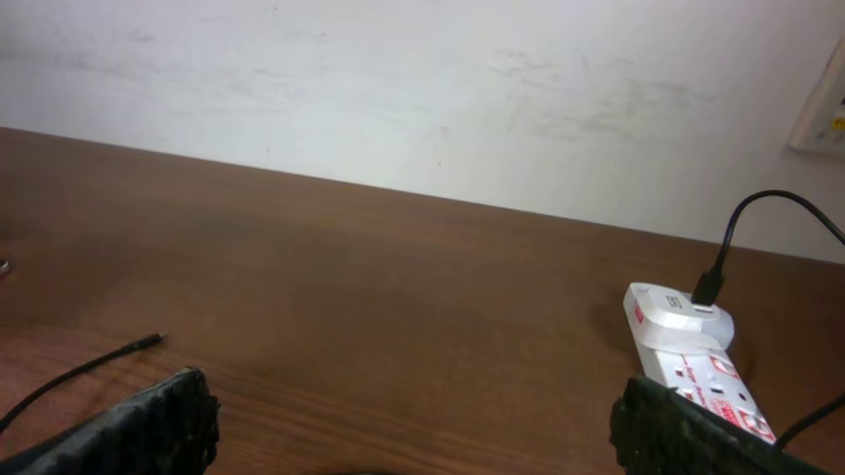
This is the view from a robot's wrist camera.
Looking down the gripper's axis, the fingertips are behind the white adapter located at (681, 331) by 7.7 inches.
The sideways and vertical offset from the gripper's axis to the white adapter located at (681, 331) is 7.9 inches right and 5.1 inches down.
